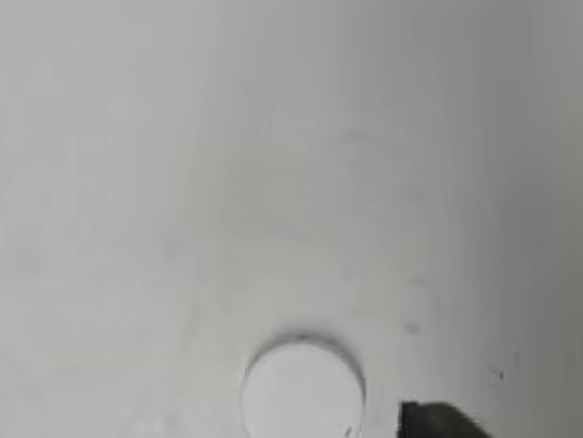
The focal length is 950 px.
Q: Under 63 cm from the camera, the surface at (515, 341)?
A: Yes.
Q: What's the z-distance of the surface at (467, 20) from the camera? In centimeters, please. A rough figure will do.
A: The camera is 30 cm from the surface at (467, 20).
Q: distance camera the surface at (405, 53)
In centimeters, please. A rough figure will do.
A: About 30 cm from the camera.
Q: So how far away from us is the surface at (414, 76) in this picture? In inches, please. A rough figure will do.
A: It's about 12 in away.
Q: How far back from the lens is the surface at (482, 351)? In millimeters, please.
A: Maybe 301 mm.
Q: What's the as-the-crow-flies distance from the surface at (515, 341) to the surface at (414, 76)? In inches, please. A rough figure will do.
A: Around 3 in, point to point.
